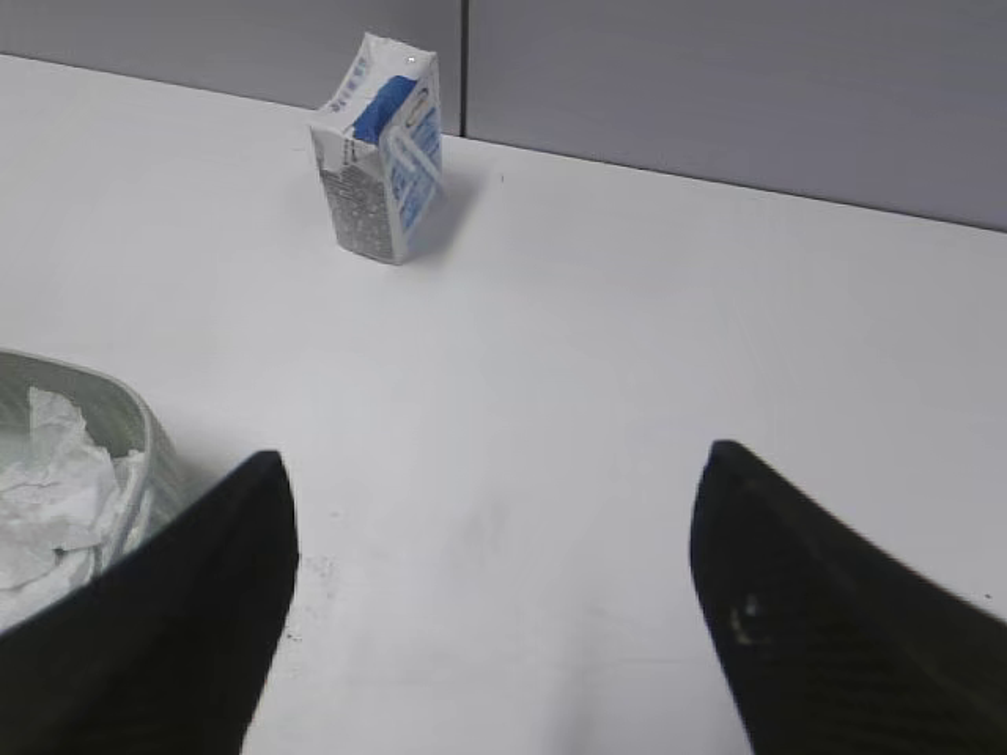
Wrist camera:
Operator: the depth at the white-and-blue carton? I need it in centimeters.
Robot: 35.2
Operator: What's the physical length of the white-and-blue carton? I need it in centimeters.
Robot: 11.5
